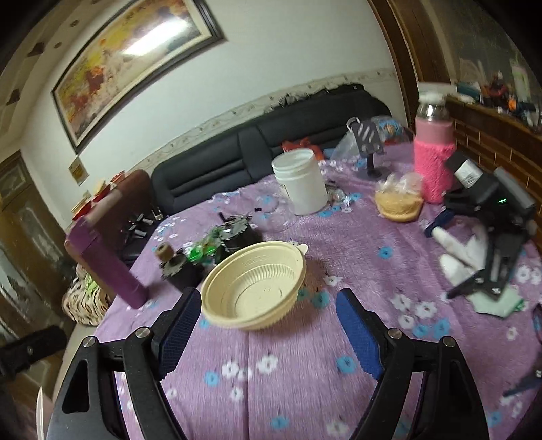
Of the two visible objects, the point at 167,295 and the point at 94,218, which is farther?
the point at 94,218

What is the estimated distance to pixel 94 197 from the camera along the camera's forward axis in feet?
3.687

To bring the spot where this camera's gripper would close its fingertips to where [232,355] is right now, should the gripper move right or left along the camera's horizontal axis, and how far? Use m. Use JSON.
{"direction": "left", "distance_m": 0.047}

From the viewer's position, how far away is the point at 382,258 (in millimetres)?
257

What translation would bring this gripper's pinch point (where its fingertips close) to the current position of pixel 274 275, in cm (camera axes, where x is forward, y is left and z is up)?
(18.1, -0.9, -2.7)

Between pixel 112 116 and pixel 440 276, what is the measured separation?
89.56 inches

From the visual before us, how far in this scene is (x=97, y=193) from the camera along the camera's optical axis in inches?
44.59

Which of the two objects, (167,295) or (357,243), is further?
(167,295)

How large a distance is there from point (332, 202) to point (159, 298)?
403 millimetres

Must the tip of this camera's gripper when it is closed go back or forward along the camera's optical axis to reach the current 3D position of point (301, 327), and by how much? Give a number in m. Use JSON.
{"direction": "forward", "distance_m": 0.102}

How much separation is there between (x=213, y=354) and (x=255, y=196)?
1.254ft

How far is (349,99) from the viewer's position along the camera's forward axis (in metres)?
1.089

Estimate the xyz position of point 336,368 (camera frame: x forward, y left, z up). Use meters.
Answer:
(0.178, -0.072, -0.143)

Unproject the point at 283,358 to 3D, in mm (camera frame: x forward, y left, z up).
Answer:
(209, -18, -144)

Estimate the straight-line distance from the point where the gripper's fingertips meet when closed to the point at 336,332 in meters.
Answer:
0.135

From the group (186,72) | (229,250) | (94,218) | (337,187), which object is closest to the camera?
(229,250)

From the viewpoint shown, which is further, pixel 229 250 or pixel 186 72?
pixel 186 72

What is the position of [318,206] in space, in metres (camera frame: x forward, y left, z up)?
(0.387, -0.097, 0.052)

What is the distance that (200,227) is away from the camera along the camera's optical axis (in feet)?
1.732

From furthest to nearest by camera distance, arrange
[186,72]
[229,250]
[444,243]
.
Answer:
1. [186,72]
2. [229,250]
3. [444,243]

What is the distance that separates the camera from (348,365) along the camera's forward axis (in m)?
0.175

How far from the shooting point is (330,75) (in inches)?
45.61

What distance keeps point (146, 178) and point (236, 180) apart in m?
0.946

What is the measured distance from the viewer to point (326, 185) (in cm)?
43.5

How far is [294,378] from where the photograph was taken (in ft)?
0.610

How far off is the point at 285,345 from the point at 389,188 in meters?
0.296

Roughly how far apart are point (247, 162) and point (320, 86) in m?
0.816
